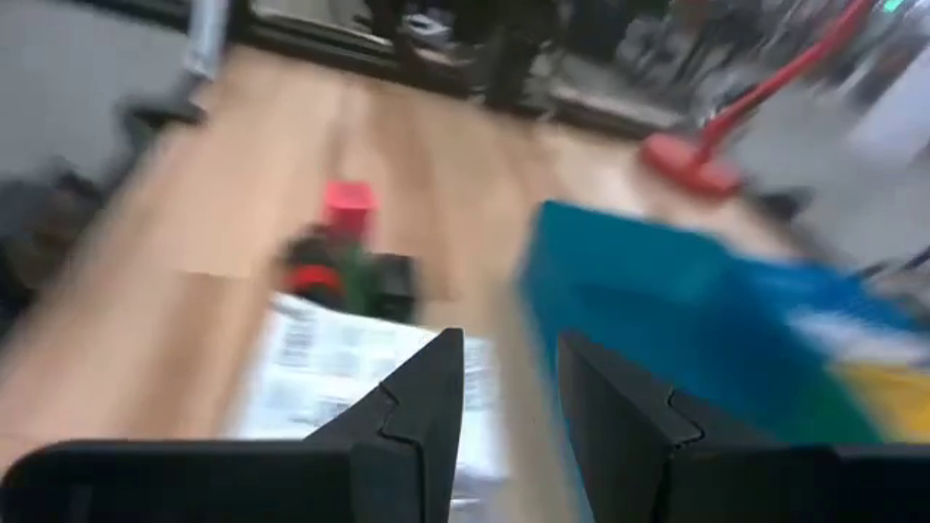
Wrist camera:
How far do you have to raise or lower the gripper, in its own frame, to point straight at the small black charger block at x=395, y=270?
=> down by 5.7 cm
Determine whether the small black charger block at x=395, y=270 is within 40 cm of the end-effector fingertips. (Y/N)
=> Y
